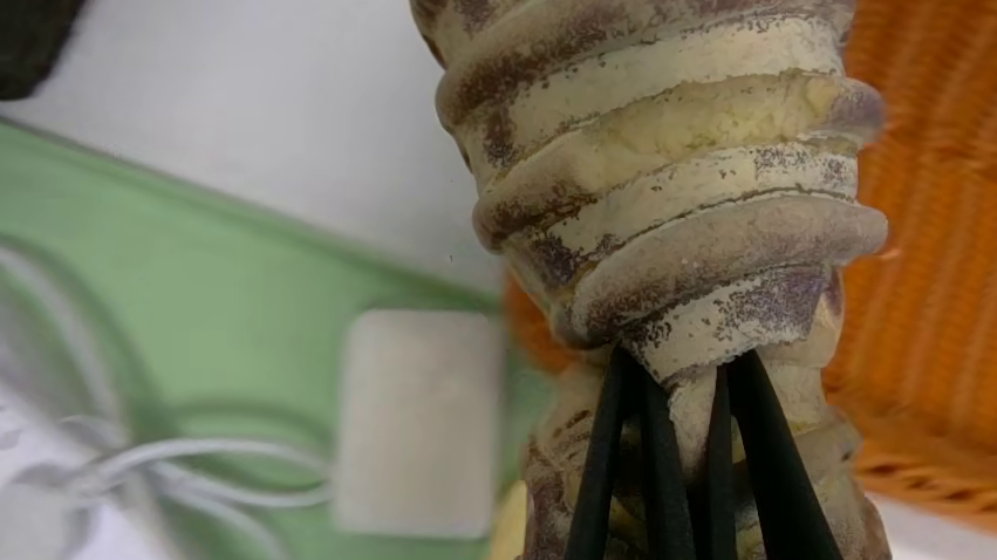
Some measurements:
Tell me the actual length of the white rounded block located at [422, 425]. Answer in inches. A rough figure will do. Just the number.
3
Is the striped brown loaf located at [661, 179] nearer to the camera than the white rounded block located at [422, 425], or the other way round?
striped brown loaf
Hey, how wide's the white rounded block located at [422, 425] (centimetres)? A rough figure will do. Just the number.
6
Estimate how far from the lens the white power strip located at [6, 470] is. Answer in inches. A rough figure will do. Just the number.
11
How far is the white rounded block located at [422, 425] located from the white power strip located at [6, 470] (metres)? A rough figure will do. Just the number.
0.15
